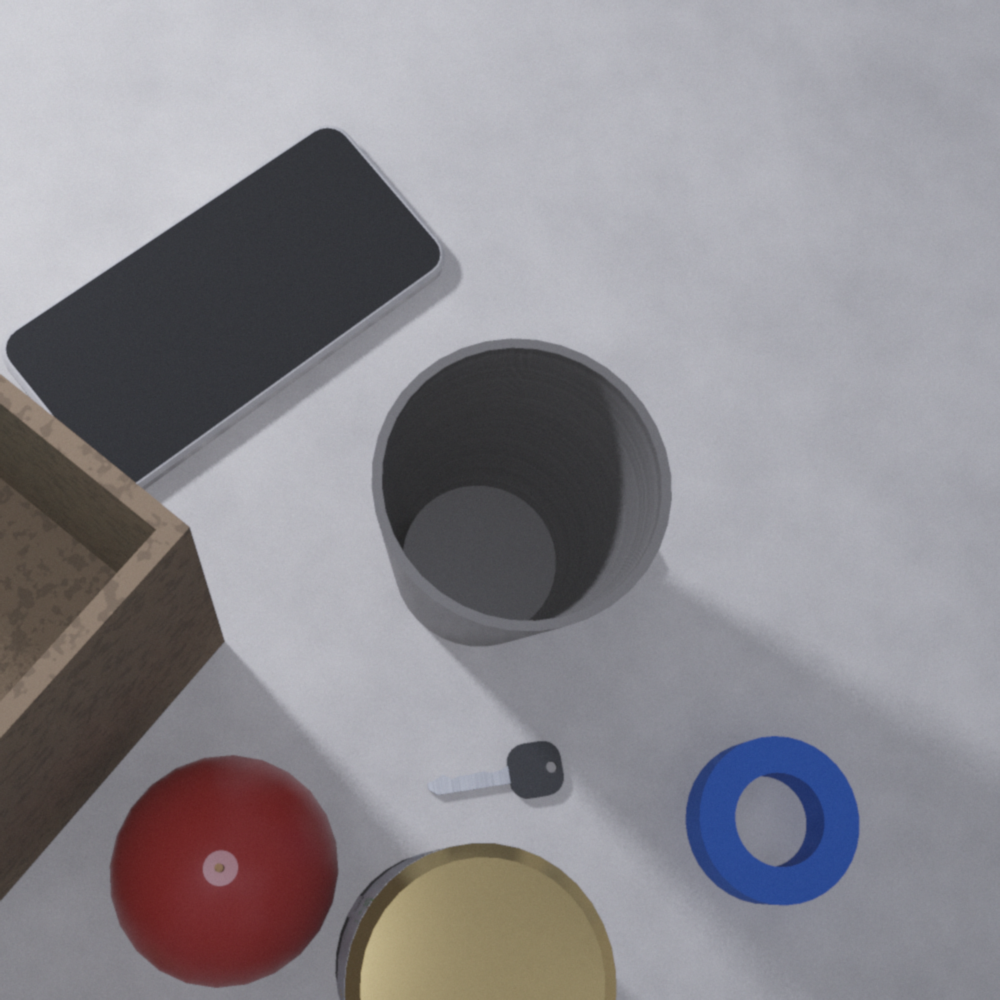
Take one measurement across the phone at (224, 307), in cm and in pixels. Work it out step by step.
Physical size: about 7.6 cm
Edge pixels: (166, 226), (283, 388)
Apparent size = sqrt((283 - 166)^2 + (388 - 226)^2) = 200 px
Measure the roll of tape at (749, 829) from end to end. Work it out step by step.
Physical size: about 6.0 cm
Edge pixels: (691, 847), (854, 797)
Apparent size = sqrt((854 - 691)^2 + (847 - 797)^2) = 170 px
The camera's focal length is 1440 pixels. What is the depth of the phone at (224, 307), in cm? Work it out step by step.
Depth = focal length * physical size / apparent size = 1440 * 7.6 / 200 = 54.7 cm
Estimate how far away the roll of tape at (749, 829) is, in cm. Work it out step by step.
Depth = focal length * physical size / apparent size = 1440 * 6.0 / 170 = 50.8 cm
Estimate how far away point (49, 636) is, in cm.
49.7
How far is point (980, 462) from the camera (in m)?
0.56
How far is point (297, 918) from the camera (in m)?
0.43
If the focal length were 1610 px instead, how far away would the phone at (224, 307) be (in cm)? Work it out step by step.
Depth = focal length * physical size / apparent size = 1610 * 7.6 / 200 = 61.2 cm
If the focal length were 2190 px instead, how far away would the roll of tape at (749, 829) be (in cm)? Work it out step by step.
Depth = focal length * physical size / apparent size = 2190 * 6.0 / 170 = 77.3 cm
